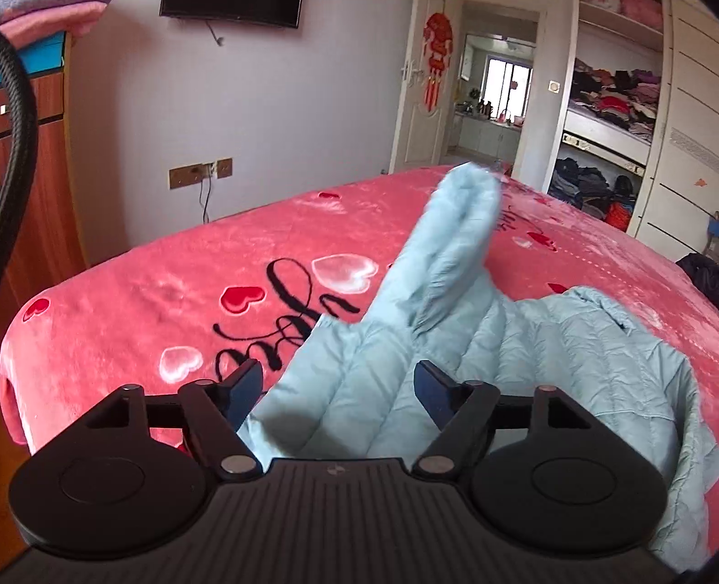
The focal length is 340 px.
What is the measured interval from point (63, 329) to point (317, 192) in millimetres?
627

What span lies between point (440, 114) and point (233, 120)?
1.99 metres

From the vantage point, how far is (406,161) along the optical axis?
8.627 feet

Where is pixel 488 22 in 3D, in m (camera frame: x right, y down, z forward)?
(1.408, -2.787, 2.510)

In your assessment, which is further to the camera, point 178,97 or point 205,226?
point 178,97

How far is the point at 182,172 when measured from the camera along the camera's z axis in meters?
1.29

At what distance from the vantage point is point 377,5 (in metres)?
1.61

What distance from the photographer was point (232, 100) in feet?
4.28

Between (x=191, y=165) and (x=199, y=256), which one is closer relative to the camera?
(x=199, y=256)

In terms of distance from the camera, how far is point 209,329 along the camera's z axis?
1.228ft

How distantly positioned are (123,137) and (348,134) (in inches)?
56.23

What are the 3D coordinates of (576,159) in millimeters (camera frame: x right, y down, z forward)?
(1685, -988, 2056)

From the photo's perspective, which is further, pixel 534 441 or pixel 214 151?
pixel 214 151

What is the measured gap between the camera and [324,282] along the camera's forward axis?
496 millimetres

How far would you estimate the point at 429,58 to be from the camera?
7.097 feet

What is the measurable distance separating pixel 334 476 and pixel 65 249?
3.734 feet

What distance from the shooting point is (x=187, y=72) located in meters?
1.04
